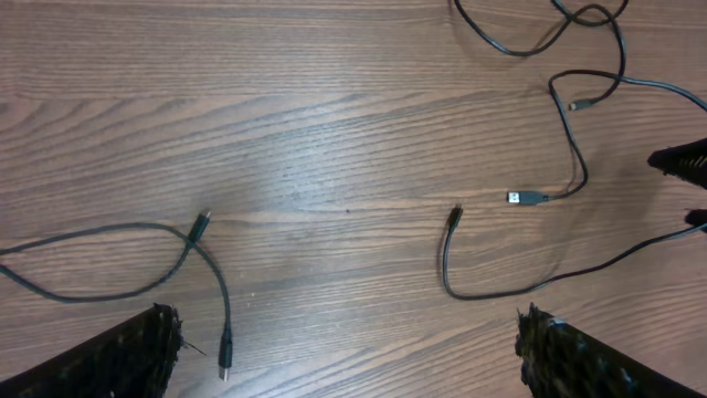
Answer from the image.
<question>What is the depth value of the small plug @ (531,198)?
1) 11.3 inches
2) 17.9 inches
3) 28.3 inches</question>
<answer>2)</answer>
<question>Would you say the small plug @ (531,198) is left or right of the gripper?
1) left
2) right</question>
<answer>2)</answer>
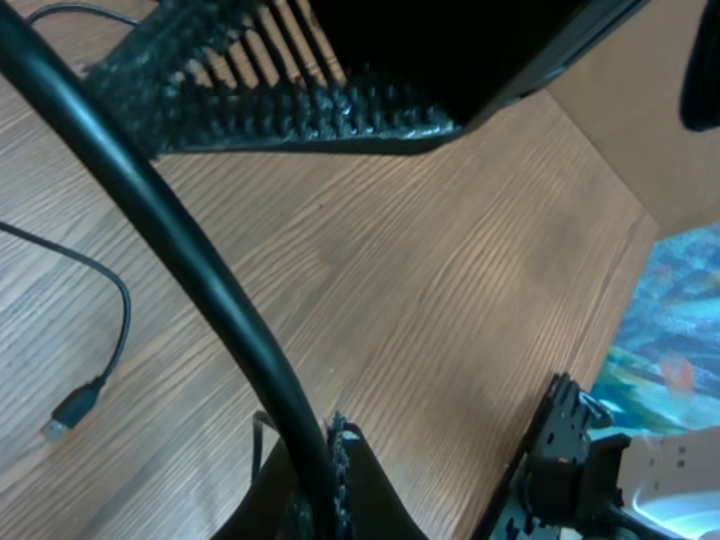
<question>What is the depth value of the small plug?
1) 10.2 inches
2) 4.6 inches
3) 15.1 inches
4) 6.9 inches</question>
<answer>3)</answer>
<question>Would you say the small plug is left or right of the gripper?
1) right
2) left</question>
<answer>2)</answer>
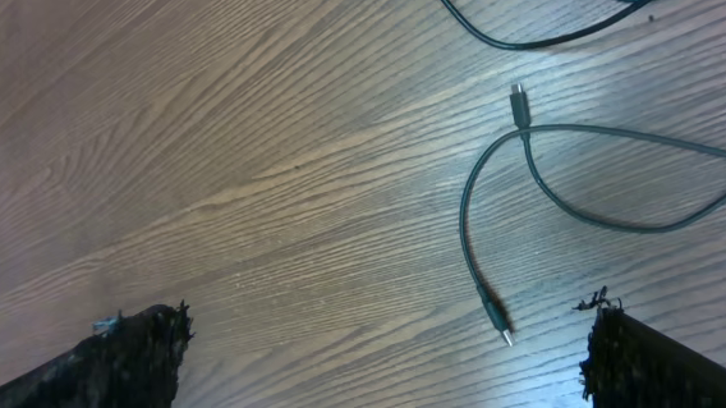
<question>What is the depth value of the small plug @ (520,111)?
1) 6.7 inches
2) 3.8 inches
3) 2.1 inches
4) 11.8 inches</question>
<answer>4)</answer>
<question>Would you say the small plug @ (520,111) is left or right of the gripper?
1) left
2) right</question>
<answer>2)</answer>
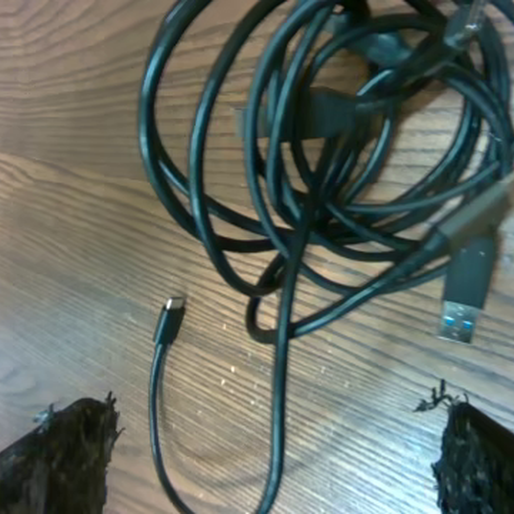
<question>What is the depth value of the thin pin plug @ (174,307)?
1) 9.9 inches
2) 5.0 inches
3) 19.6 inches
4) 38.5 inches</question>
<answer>1)</answer>
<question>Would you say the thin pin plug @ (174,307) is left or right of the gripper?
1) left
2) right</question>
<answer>1)</answer>
